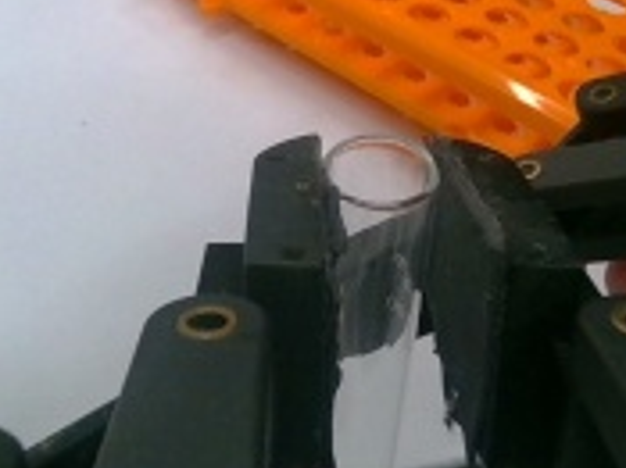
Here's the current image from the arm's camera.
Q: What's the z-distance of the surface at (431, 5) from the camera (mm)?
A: 306
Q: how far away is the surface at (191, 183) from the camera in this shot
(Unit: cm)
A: 29.5
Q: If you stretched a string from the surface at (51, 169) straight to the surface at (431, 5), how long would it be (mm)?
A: 162
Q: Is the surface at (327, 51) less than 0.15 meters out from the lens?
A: No.
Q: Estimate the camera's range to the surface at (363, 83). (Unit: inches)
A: 12.7
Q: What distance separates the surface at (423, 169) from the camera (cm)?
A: 10.6
